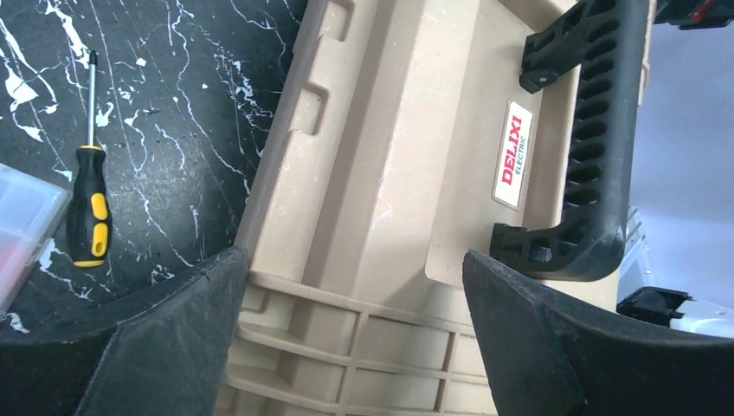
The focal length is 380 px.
Tell me the depth offset from point 232,261 to point 589,172. 3.9 cm
What's the distance to point 666,115 from the camera position? 59.2 cm
Estimate the distance from the camera to point 665,253. 70.2 cm
ok so point 594,326 and point 421,122, which one is further away from the camera in this shot point 421,122
I'd like the distance from the camera to point 267,191. 15.7 cm
